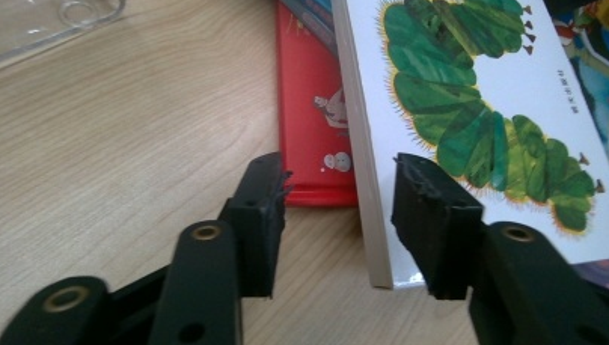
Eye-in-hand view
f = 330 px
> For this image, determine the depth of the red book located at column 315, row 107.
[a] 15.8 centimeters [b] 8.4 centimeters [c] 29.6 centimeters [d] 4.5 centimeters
a
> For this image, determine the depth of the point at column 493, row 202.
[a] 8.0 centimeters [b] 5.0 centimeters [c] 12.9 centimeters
c
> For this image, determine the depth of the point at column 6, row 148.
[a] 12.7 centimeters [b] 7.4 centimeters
a
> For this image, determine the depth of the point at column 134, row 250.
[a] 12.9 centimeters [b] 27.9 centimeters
a
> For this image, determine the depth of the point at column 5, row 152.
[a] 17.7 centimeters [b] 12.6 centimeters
b
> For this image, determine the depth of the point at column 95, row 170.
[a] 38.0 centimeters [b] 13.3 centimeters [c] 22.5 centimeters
b
